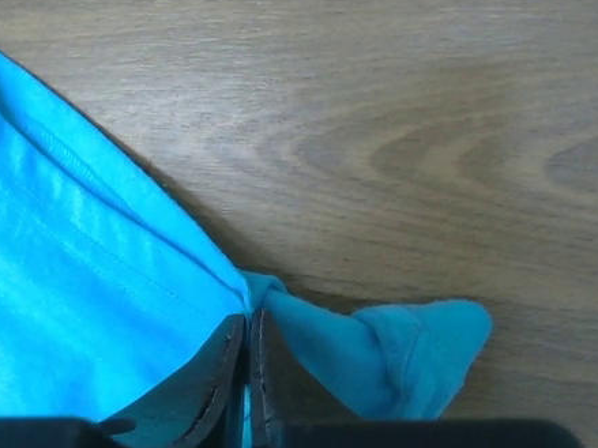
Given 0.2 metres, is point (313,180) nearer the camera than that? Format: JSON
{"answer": true}
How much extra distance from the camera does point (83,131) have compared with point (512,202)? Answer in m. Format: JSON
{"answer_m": 0.025}
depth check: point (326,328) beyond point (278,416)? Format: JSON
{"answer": true}
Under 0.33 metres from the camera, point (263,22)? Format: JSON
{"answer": true}
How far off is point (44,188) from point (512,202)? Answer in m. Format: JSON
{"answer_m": 0.143}
